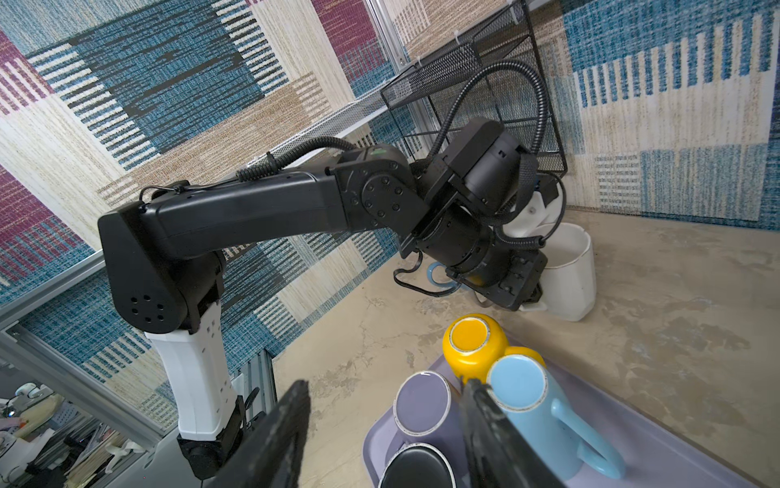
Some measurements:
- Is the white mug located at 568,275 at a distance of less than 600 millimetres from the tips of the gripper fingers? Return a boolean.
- True
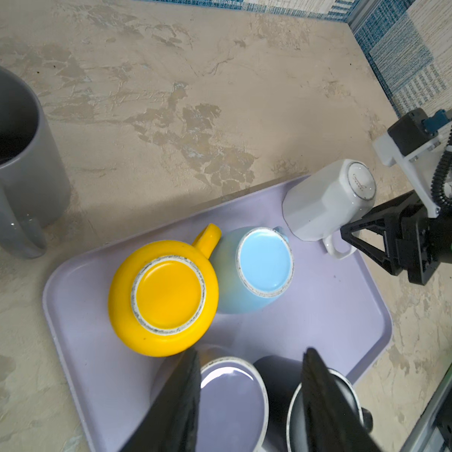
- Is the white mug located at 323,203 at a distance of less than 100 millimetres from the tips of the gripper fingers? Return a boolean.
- False
